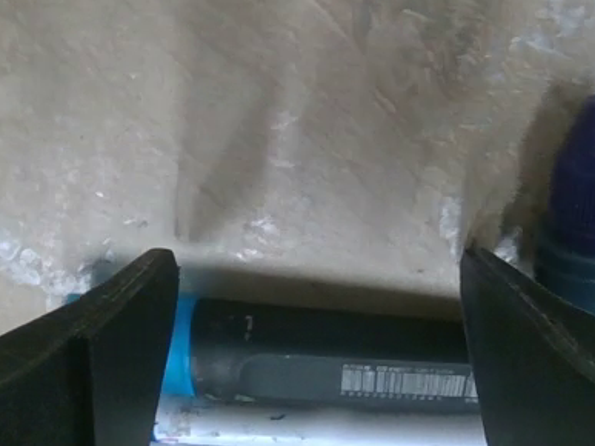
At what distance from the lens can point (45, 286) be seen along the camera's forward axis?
0.175 meters

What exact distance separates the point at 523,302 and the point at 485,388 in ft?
0.098

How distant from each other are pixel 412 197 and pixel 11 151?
0.092 meters

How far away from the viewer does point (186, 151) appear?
0.147 meters

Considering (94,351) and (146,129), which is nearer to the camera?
(94,351)

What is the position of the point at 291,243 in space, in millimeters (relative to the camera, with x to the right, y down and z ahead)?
(-1, 5, 156)

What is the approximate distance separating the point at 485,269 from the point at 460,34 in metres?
0.046

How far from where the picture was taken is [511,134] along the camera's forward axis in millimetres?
133

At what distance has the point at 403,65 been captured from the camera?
0.129 meters

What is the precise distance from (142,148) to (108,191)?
0.015 m

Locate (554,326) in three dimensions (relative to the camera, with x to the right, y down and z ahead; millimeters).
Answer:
(38, 15, 97)

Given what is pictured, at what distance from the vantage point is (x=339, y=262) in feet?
0.513

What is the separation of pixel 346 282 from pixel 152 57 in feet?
0.219

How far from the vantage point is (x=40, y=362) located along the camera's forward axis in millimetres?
86

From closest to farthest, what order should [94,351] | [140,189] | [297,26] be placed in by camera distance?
[94,351], [297,26], [140,189]

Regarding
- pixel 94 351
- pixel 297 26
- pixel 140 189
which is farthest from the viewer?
pixel 140 189

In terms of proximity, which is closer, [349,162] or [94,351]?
[94,351]

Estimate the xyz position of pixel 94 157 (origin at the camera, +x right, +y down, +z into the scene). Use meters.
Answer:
(-0.046, -0.015, 0.152)

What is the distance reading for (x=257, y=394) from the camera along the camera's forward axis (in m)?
0.161

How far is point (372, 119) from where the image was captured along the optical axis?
0.446 feet

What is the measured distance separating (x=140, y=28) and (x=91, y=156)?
0.110 feet

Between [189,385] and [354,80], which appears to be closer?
[354,80]

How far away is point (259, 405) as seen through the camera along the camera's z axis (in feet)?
0.546
